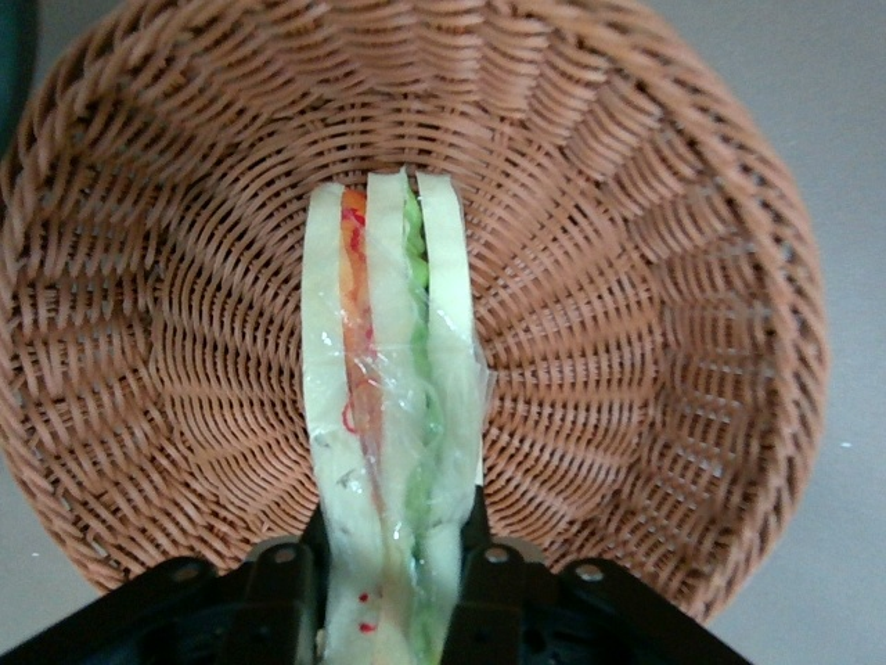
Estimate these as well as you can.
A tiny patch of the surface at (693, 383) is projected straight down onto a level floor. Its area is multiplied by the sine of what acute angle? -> Approx. 23°.
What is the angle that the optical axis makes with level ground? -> Approx. 72°.
